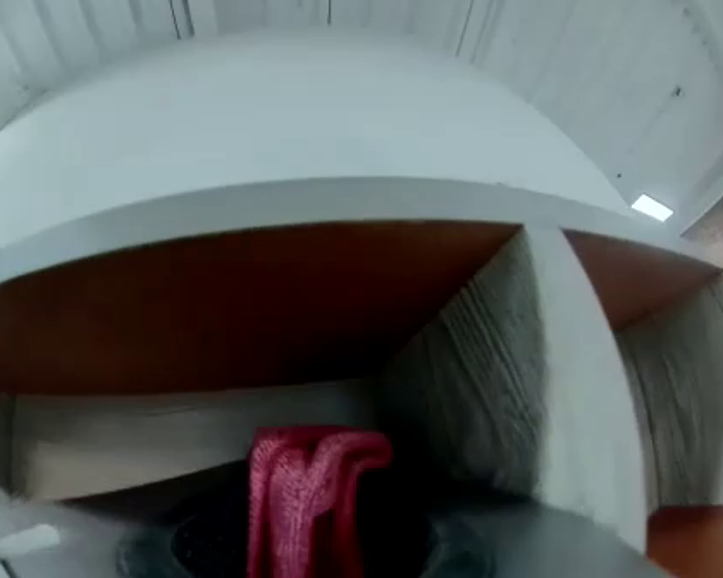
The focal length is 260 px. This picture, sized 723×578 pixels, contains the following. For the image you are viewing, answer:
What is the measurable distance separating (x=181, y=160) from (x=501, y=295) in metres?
0.346

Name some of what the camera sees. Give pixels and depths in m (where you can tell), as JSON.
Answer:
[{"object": "upright divider", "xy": [532, 381], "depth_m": 0.052}, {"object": "red cloth", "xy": [303, 525]}, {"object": "shelf", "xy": [188, 424], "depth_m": 0.122}]

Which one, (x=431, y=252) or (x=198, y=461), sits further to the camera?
(x=198, y=461)

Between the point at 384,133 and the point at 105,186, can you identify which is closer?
the point at 105,186

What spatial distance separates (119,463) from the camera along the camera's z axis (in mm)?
96

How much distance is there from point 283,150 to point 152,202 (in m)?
0.291

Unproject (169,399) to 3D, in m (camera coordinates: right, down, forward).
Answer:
(-0.120, 0.068, 0.126)

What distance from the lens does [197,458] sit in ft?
0.372

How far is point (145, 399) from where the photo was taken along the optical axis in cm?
12.2

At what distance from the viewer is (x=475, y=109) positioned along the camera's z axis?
19.27 inches

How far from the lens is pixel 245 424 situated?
0.131 m

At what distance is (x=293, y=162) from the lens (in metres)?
0.270

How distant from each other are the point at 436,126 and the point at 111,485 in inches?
21.79

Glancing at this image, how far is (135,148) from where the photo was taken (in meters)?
0.264

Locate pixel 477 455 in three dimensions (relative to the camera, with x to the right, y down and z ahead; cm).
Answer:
(3.7, 4.8, 6.7)

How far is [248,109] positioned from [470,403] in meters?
0.454

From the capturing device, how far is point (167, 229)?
3.5 centimetres
